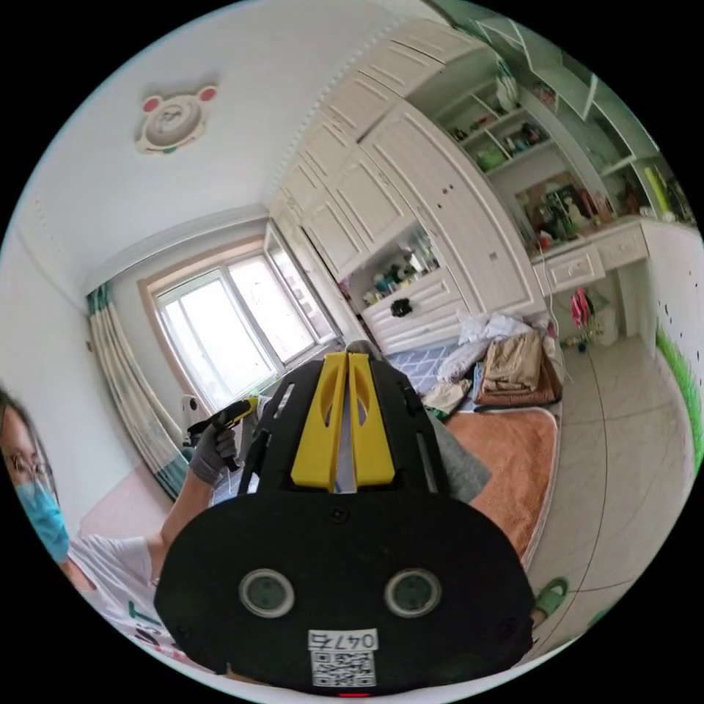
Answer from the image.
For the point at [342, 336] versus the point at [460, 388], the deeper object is the point at [342, 336].
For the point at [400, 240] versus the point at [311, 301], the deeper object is the point at [311, 301].
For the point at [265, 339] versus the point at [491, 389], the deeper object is the point at [265, 339].
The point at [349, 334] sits 2.46 m from the camera.
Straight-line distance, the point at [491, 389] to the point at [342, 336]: 1.88 m.
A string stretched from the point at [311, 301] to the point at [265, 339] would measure 0.81 m.
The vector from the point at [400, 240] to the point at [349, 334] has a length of 1.21 m.
